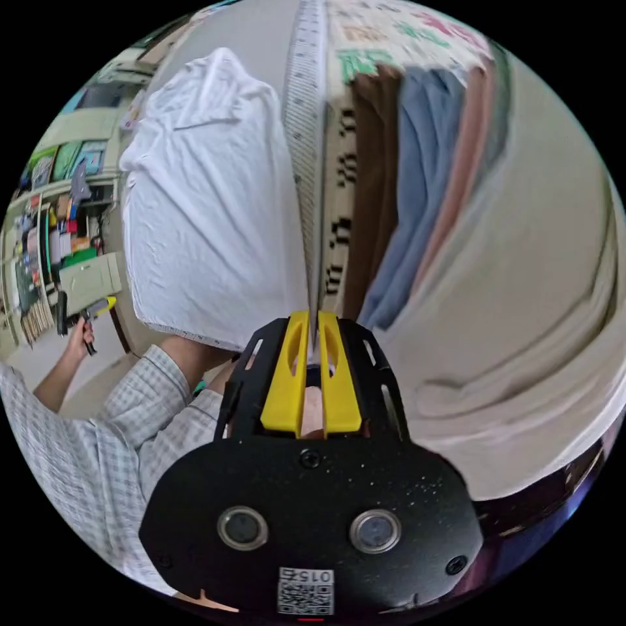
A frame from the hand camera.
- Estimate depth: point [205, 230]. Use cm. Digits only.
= 25.4
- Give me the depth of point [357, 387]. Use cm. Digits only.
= 7.0
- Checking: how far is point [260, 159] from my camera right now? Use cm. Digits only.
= 19.6
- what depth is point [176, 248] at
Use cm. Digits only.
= 28.7
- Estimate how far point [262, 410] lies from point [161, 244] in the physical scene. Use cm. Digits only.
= 41.9
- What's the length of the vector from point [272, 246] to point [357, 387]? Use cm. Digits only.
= 23.3
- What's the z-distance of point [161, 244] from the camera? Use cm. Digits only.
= 29.3
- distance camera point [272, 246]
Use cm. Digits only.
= 24.9
